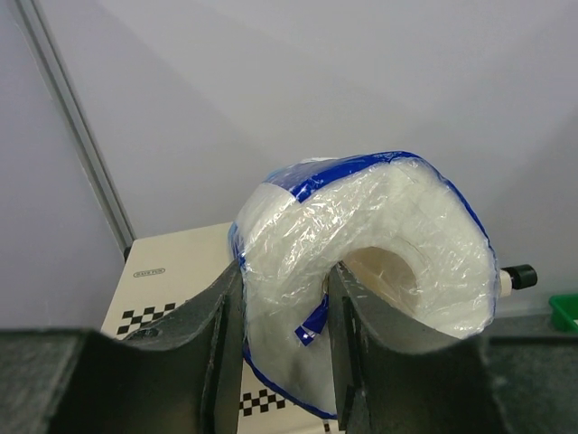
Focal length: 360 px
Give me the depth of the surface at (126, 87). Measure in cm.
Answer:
Approximately 64 cm
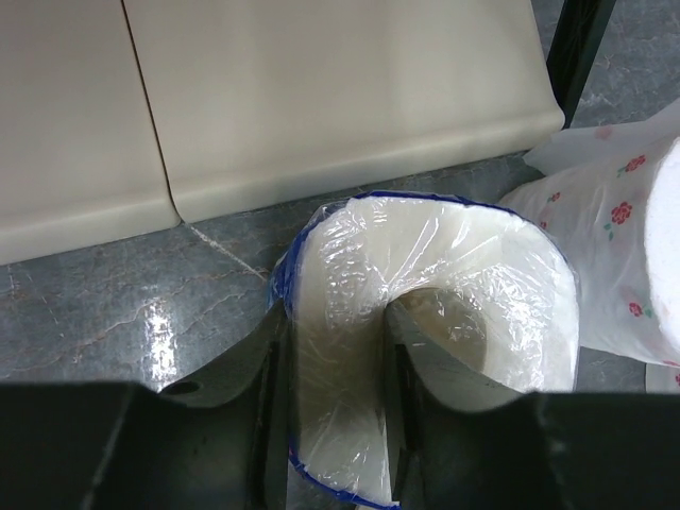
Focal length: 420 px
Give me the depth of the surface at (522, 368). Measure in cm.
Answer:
Approximately 14 cm
